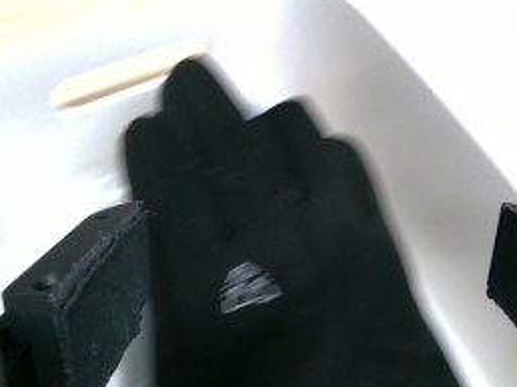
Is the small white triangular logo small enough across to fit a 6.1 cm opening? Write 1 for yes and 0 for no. 1
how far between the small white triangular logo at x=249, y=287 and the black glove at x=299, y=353 Straight line: 4.0 cm.
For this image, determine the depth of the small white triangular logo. 21.6 cm, roughly.
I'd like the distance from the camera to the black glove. Its depth is about 20.5 cm.
